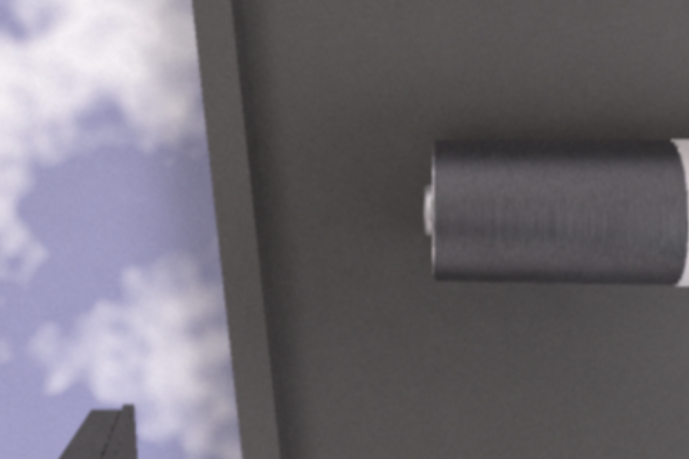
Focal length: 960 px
I'm aiming for the battery seen at 670,212: left or right from here? right
Moving forward 0.009 m along where it's aimed, does the hand stay short of the battery seen at 670,212? Answer yes or no. yes
Teleop question: on the wrist feed, do I drive up or down to aim at the battery seen at 670,212? up
